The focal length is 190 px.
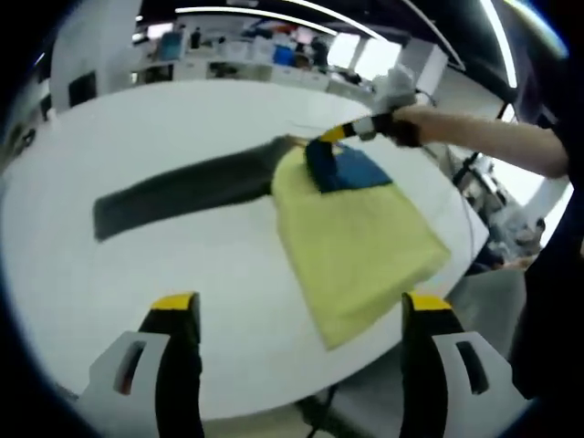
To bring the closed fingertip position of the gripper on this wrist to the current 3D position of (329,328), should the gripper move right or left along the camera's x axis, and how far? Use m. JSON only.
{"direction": "right", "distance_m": 0.038}

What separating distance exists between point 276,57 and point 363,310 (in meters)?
2.677

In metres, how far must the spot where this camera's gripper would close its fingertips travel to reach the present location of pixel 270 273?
0.112

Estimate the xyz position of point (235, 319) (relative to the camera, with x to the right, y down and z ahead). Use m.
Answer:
(-0.068, 0.113, 0.179)

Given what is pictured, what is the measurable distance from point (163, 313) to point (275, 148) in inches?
15.22

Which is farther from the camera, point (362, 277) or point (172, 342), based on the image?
point (362, 277)

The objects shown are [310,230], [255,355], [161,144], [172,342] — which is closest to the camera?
[172,342]

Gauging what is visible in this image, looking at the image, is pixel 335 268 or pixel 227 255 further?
pixel 335 268

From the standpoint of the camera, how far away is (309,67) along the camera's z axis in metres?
1.991

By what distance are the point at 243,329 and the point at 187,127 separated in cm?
45.7

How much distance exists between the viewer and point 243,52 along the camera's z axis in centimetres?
157.6

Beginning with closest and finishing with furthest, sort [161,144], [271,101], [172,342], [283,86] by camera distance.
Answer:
[172,342], [161,144], [271,101], [283,86]

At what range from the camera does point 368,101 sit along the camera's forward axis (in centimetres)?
225.8

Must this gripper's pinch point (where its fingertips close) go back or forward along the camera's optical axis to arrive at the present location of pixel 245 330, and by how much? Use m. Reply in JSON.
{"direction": "forward", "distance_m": 0.049}

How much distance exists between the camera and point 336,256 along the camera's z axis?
26.6 cm

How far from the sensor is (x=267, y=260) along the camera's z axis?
0.239m

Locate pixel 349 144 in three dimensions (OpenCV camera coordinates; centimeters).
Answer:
(15.4, -21.6, 56.1)

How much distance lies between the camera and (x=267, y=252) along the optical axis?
0.810ft

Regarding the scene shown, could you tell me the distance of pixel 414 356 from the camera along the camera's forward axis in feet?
0.201

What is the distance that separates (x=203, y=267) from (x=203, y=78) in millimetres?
2336

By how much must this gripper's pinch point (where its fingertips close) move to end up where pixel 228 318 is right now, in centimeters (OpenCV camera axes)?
(-7.3, 6.1, 5.3)

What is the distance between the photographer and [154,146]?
1.024 feet

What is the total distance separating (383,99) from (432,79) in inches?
189.39

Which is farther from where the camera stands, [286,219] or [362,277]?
[286,219]

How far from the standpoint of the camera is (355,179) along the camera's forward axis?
1.371 ft

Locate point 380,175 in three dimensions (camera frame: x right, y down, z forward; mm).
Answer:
(210, -100, 462)

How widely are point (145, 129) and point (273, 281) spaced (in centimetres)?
48.7
